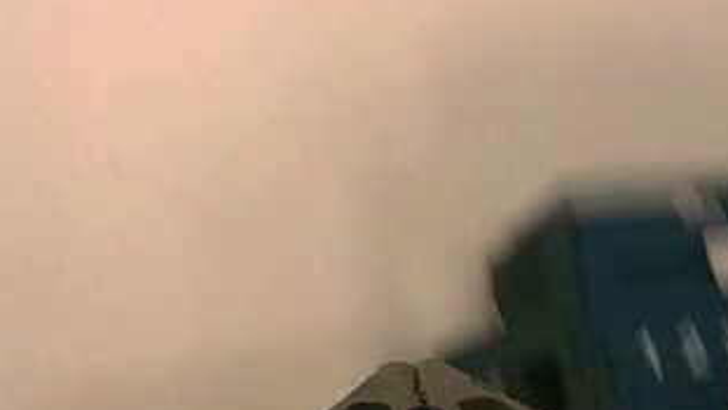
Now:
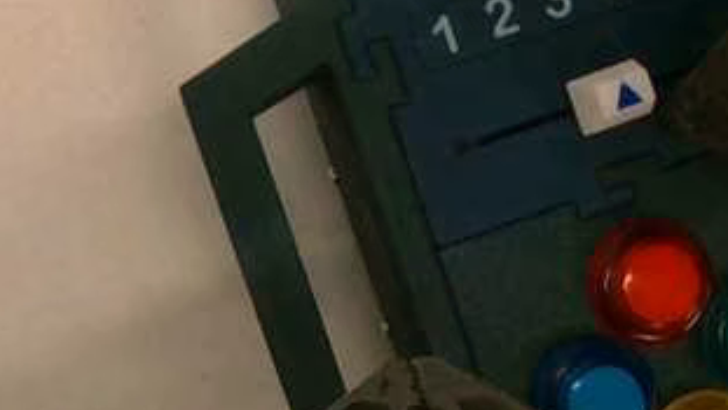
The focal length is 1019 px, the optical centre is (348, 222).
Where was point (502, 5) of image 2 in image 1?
[699, 354]
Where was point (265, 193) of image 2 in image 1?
out of view
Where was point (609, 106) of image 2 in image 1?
out of view
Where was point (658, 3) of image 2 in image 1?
out of view
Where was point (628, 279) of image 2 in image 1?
out of view
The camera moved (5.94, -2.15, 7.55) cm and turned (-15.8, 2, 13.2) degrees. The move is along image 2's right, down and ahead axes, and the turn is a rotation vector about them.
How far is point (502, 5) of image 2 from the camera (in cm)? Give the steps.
Match in image 1: (699, 354)
Lens distortion: small
With the camera's turn undone = (699, 354) rotated by (15.8, -2, -13.2) degrees = (652, -7)
Parallax in x = 652 - 502 = 150 px
Pixels from centre = 652 - 348 = 304 px
Depth = (focal length · move right - pixels from centre · move ahead) / parallax = (1019 · 5.94 - 304 · 7.55) / 150 = (6052.86 - 2295.2) / 150 = 3757.66 / 150 = 25.1 cm
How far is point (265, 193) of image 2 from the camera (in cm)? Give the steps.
Match in image 1: out of view, so can't triangulate
Estimated depth ≈ 24.9 cm
